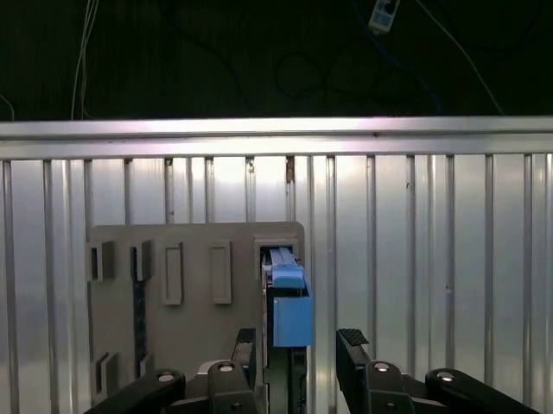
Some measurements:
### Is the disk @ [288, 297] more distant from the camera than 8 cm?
yes

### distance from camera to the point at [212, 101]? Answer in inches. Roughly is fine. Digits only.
46

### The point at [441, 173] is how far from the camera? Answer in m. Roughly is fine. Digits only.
0.34

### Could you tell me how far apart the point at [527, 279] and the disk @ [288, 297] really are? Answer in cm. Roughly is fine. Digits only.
30

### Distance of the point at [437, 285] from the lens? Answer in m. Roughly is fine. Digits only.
0.34

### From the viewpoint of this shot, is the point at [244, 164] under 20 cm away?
no

